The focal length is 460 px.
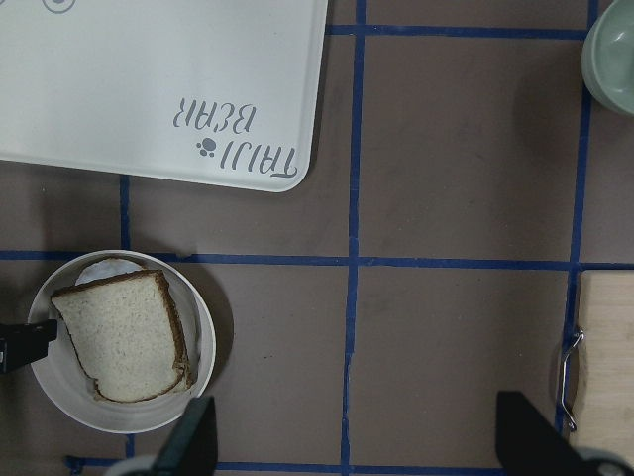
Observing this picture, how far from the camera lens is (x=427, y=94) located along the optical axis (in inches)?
18.76

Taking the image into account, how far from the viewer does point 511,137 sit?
0.481 m

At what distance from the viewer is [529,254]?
494 mm

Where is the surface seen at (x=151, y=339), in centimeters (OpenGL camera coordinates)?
(-17.1, -10.4, -47.0)

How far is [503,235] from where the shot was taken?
0.492 metres

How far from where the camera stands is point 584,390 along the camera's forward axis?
497mm

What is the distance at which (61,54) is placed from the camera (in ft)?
1.549

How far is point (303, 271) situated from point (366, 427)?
19.1 centimetres

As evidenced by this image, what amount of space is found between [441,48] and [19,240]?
492mm

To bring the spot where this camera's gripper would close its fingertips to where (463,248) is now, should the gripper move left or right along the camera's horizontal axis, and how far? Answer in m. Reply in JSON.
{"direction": "right", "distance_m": 0.143}

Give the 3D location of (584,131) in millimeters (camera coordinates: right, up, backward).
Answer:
(277, 111, -479)

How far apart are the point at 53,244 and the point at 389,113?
38.6 cm

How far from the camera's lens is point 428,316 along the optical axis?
0.503 metres

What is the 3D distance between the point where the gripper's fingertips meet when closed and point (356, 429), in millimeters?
392

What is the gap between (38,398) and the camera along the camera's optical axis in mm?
521

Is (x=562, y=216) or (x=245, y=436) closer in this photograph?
(x=562, y=216)

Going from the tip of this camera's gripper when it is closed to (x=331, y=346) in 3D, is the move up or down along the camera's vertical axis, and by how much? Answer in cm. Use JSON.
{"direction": "down", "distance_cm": 6.2}

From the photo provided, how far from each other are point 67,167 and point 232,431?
0.338 metres

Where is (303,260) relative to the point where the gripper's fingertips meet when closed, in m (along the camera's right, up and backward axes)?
(-0.028, 0.034, -0.337)

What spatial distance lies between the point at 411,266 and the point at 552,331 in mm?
171

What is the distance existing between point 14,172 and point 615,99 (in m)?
0.610

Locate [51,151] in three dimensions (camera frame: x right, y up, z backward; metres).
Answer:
(-0.282, 0.091, -0.483)

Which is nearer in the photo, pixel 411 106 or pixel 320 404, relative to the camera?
pixel 411 106

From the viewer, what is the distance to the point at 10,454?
0.528 meters

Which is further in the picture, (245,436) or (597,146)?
(245,436)
